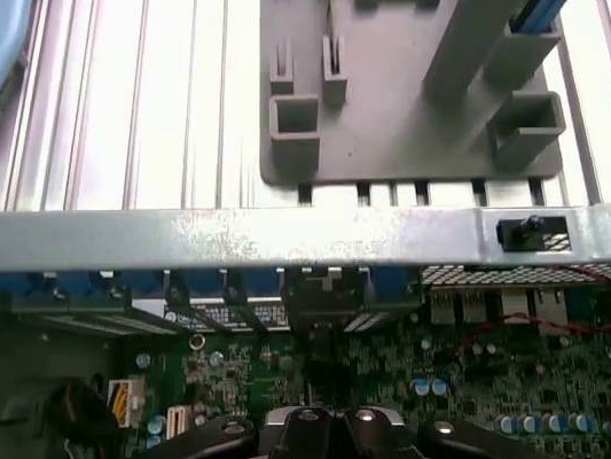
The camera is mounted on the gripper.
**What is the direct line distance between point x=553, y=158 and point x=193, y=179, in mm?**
~248 mm

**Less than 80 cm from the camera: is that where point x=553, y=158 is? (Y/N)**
Y

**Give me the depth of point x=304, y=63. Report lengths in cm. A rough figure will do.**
~33 cm

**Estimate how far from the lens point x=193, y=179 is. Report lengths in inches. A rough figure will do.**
~12 in

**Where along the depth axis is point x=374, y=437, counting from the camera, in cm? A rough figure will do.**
~10 cm

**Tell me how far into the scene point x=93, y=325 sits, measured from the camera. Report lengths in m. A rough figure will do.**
~0.19 m

